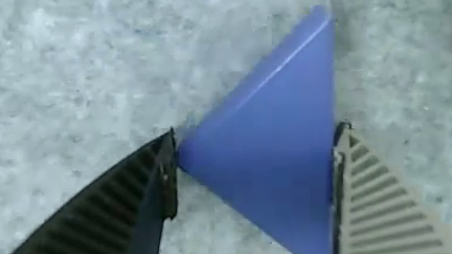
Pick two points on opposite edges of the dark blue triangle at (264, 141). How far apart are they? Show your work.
Physical span ≈ 3.3 cm
Endpoints: (183, 139), (334, 143)
Apparent span = √((334 − 183)² + (143 − 139)²) = 151 px
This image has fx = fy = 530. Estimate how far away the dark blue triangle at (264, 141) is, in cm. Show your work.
Distance from the camera = focal length × physical span ÷ apparent span = 530 × 3.3 ÷ 151 = 11.6 cm
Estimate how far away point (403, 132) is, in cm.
12.9
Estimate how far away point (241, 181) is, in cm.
12.2
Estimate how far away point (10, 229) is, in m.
0.133
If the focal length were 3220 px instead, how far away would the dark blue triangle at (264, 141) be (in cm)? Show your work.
Distance from the camera = focal length × physical span ÷ apparent span = 3220 × 3.3 ÷ 151 = 70.4 cm
